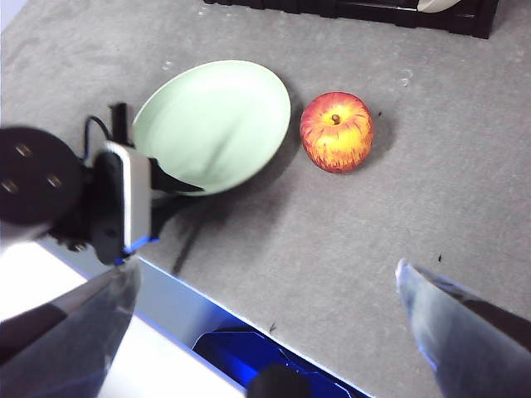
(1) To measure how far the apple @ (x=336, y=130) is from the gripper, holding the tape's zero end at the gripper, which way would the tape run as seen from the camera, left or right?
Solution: Right.
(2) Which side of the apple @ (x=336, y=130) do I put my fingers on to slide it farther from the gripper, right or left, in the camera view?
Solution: Left.
